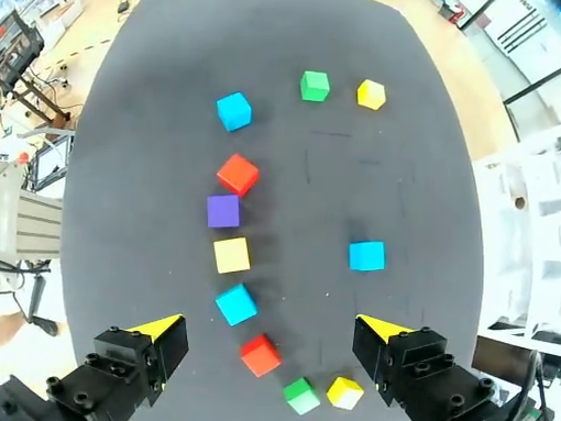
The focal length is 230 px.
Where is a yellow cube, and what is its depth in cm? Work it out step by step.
Pixel: (231, 251)
Endpoints: (216, 257), (248, 253)
Size in the image = √((248 − 216)² + (257 − 253)²) = 32 px
True size ≈ 3.0 cm
Distance = focal length × true size / size in the image = 230 × 3.0 / 32 = 21.6 cm
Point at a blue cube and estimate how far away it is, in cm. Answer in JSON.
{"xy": [233, 107], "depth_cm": 22.3}
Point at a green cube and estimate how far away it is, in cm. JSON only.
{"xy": [299, 394], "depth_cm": 21.6}
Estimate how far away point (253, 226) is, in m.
0.248
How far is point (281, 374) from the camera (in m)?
0.241
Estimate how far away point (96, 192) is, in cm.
22.2
